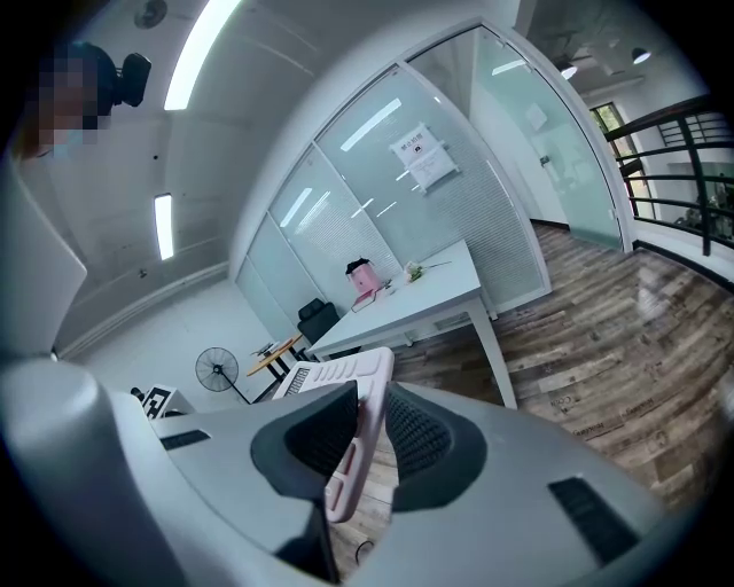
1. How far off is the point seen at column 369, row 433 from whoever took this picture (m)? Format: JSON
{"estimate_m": 0.09}
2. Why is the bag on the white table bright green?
The bag on the table is actually pink, not bright green.
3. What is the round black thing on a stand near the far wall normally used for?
Blowing air to cool people
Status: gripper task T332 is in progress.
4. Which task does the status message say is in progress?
T332
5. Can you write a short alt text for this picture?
A fisheye view of a gripper holding a pale pink object in an office with glass partitions and a wood-look floor.
